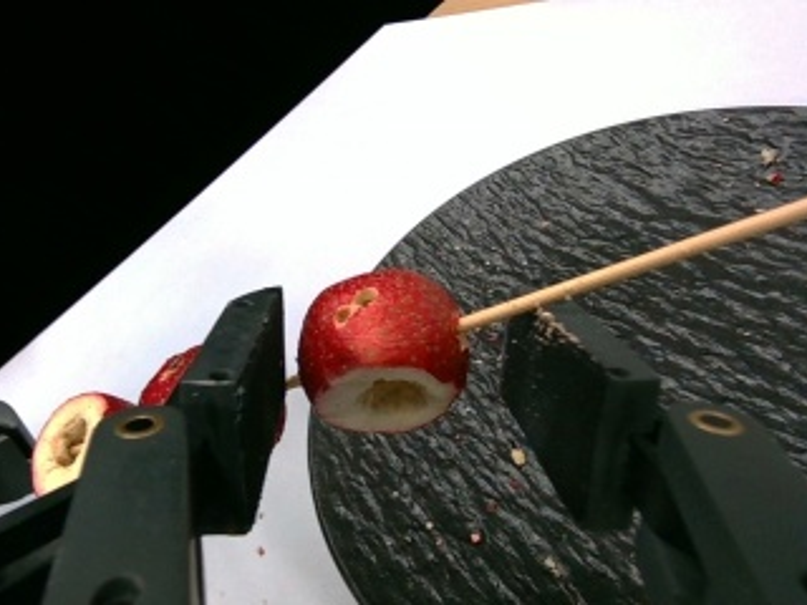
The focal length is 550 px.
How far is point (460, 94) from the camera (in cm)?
37.5
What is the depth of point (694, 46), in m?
0.272
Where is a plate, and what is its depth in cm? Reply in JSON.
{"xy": [757, 321], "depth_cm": 15.3}
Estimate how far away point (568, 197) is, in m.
0.218
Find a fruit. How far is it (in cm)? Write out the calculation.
Pixel: (382, 341)
Endpoints: (298, 351), (467, 351)
Span in the image = 467 - 298 = 169 px
Real span ≈ 2.9 cm
Distance from the camera = focal length · real span / span in the image = 550 · 2.9 / 169 = 9.4 cm
